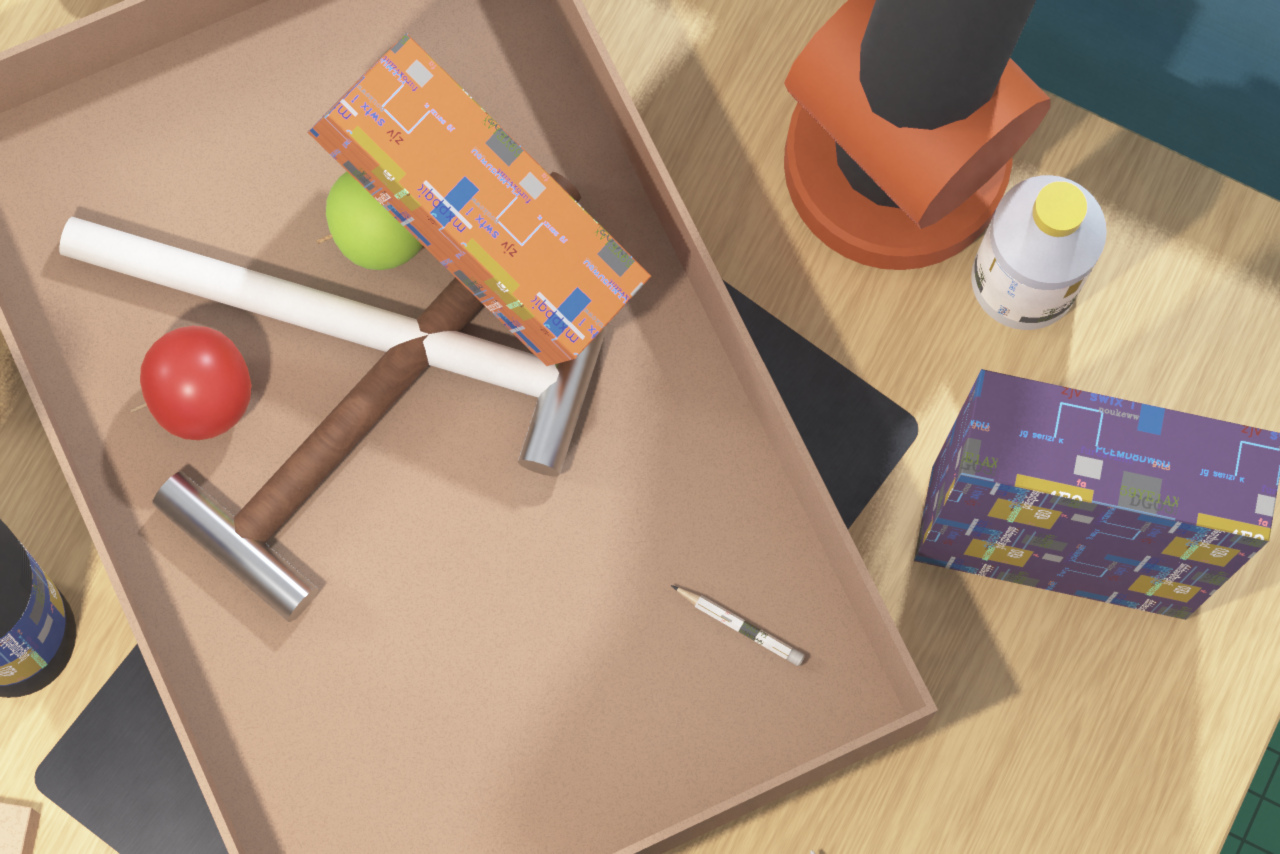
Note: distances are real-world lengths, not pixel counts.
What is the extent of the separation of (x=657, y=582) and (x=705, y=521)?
48mm

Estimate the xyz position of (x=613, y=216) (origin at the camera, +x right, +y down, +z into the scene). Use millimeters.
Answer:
(-17, -132, 1816)

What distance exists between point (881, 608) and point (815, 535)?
0.10 m

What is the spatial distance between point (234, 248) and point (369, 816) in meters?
0.36

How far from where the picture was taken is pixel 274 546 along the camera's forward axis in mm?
1756

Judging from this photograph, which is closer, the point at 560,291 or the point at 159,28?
the point at 560,291

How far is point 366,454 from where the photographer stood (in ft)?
5.81

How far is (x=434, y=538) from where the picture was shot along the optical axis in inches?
69.28

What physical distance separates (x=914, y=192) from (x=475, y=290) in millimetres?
270

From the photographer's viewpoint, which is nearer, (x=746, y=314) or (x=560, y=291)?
(x=560, y=291)

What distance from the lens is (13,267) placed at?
5.896 ft

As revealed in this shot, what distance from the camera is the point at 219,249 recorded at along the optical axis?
1.80 metres

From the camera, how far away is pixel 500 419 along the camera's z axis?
1.78 meters

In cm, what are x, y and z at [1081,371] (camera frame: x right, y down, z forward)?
(27.4, -3.4, 180.1)

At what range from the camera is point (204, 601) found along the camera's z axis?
174.6 centimetres

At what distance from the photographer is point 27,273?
179.6 centimetres
